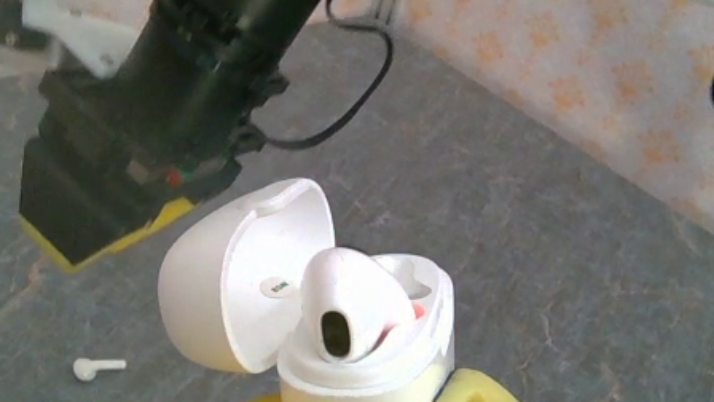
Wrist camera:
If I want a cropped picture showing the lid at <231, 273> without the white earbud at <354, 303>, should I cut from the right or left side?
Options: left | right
right

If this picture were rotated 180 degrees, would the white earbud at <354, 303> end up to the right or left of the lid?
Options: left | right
left

